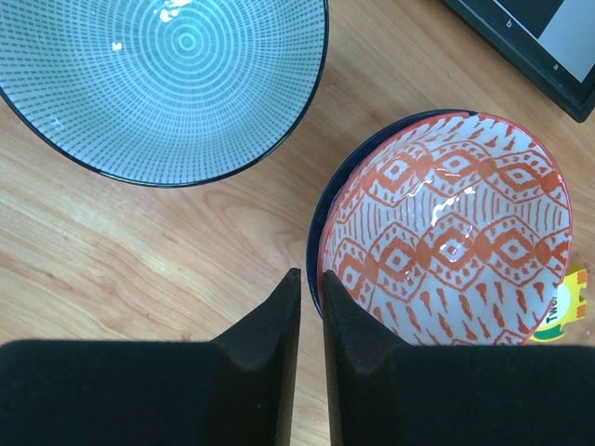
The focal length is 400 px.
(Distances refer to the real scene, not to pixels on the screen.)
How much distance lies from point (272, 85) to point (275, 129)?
0.027 m

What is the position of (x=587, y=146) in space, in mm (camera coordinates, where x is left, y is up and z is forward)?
(-177, 47, 237)

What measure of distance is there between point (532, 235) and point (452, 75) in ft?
0.307

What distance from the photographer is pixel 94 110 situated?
0.159 metres

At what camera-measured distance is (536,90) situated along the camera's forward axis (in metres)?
0.221

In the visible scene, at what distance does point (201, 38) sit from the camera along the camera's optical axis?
6.92 inches

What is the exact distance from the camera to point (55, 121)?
13.9 cm

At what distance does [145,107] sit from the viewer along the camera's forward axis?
0.568 feet

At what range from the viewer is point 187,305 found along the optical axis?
22.1 centimetres

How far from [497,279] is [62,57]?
208 mm

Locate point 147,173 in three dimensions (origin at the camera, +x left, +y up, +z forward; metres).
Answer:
(0.054, 0.018, 0.146)

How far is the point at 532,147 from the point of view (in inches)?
6.20

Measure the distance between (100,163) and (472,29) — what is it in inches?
6.93

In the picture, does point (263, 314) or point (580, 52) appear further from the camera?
point (580, 52)

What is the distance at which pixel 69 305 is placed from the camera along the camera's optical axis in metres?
0.210

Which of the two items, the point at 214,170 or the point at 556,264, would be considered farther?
the point at 556,264

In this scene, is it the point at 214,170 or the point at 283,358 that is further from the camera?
the point at 214,170

